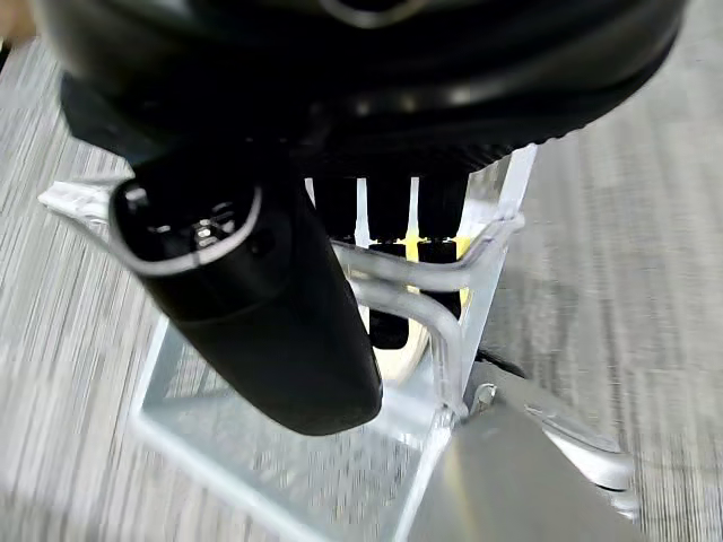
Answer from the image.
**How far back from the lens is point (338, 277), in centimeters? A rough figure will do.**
About 8 cm.

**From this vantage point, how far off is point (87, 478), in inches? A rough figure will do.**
About 35 in.

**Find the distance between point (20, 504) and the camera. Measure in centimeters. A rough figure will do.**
About 99 cm.

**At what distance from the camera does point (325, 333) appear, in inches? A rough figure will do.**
About 3 in.

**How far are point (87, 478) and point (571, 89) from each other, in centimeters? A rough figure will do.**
About 126 cm.

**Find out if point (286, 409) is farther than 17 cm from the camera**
No.

